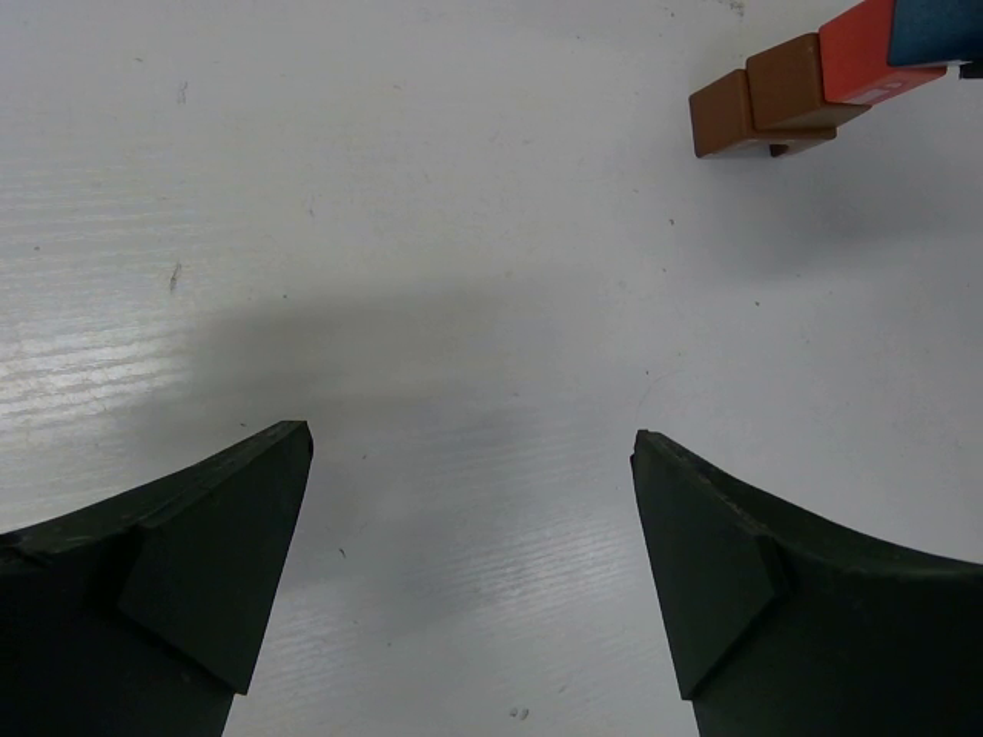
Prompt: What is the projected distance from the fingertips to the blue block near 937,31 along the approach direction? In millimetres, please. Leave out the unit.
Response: 132

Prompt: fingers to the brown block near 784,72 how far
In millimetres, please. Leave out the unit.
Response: 209

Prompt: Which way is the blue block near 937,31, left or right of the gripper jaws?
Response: right

